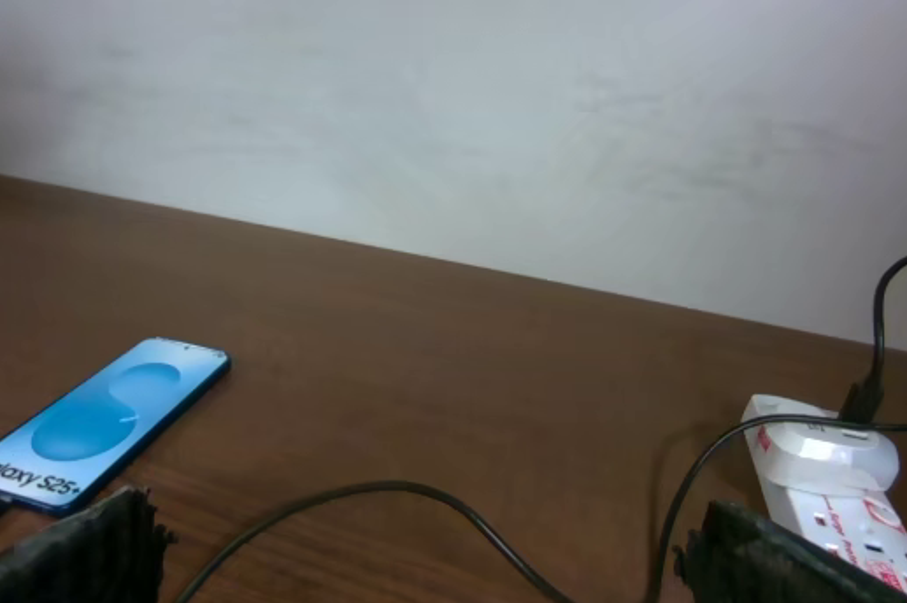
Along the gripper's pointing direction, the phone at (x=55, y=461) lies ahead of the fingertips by 179 millimeters.
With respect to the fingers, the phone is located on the left.
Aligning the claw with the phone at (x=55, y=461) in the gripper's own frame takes 211 millimeters left and 135 millimeters down.
